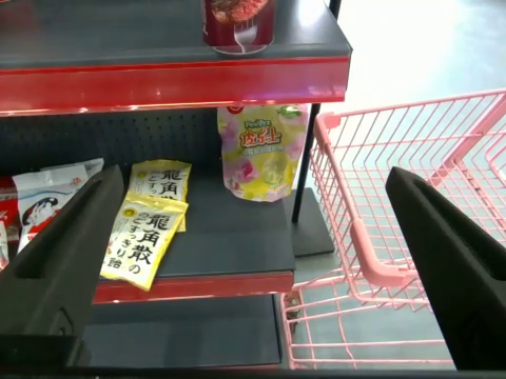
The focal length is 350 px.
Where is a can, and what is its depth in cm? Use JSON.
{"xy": [238, 20], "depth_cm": 27.9}
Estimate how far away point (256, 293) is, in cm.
63.7
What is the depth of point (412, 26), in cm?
263.7
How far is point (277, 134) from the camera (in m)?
0.66
